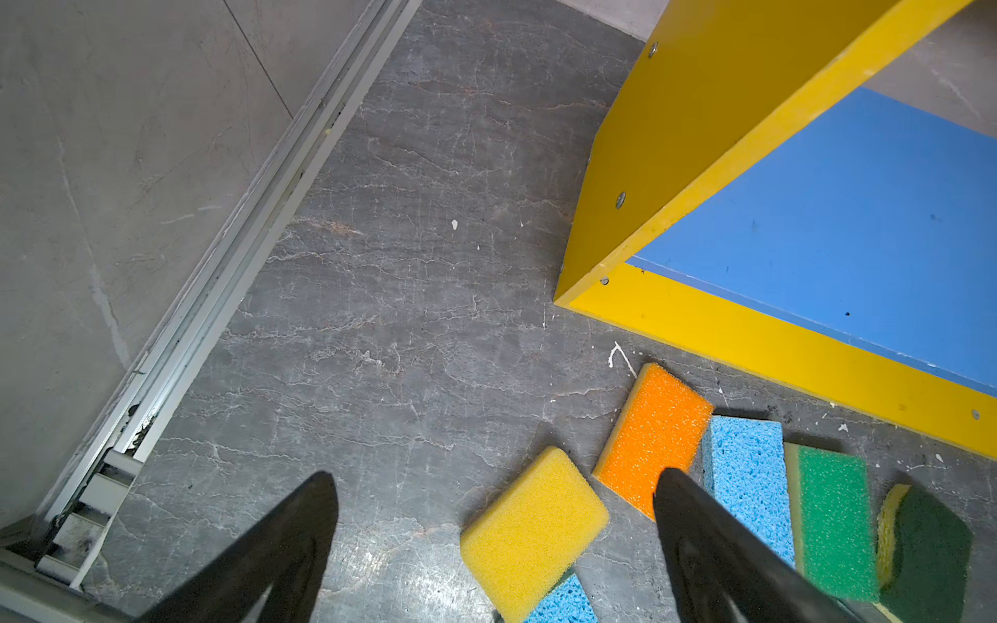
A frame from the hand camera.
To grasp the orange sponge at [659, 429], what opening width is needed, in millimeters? 75 millimeters
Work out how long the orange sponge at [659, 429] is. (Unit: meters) 0.11 meters
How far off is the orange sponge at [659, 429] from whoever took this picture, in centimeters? 32 centimeters
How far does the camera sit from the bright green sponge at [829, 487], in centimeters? 33 centimeters
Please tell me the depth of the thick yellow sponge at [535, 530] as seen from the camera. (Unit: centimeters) 28 centimeters
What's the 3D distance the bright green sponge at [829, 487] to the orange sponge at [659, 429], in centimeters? 17 centimeters
